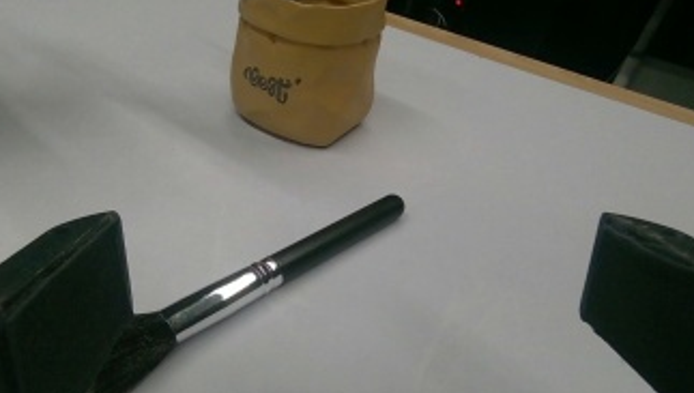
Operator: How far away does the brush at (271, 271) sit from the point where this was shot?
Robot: About 0.17 metres.
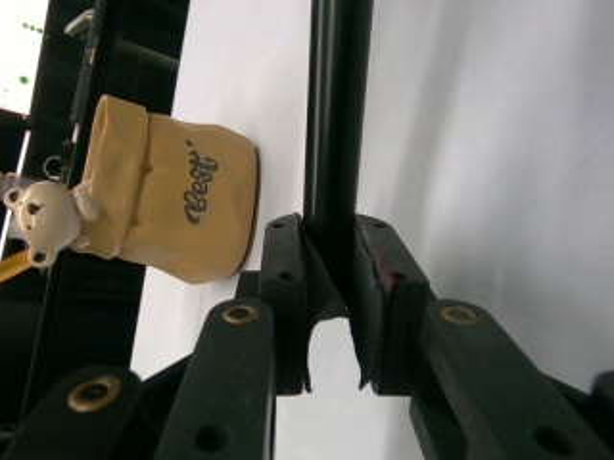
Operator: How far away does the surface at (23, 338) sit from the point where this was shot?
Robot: About 1.47 metres.
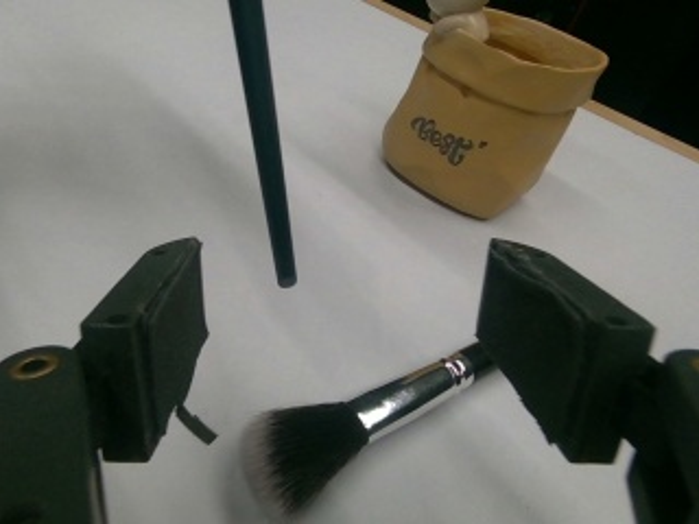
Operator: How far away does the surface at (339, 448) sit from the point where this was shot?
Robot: About 0.13 metres.
